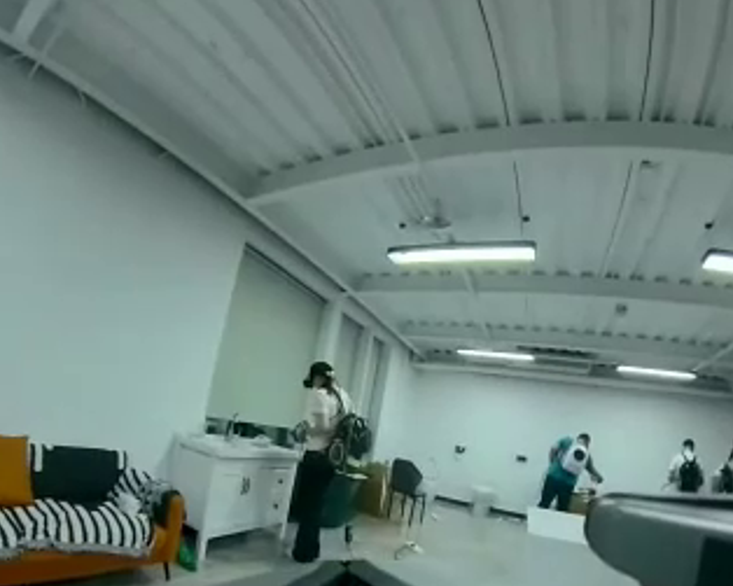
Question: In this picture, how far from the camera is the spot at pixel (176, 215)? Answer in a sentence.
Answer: In camera coordinates, the spot at pixel (176, 215) has a depth of 2.38 metres.

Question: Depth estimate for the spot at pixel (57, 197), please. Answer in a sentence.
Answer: The scene depth at the spot at pixel (57, 197) is 1.63 metres.

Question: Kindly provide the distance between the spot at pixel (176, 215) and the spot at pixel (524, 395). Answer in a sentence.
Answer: From the spot at pixel (176, 215) to the spot at pixel (524, 395) it is 5.14 metres.

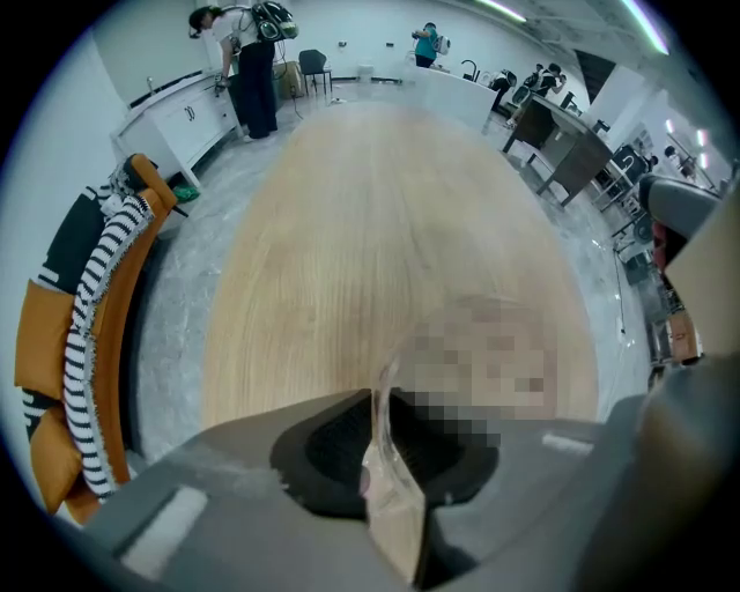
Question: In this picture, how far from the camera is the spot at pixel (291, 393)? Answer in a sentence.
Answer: In camera coordinates, the spot at pixel (291, 393) has a depth of 0.12 metres.

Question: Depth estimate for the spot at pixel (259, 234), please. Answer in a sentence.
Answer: The scene depth at the spot at pixel (259, 234) is 0.16 metres.

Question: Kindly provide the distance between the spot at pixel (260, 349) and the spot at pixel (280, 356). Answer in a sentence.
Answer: From the spot at pixel (260, 349) to the spot at pixel (280, 356) it is 0.02 metres.

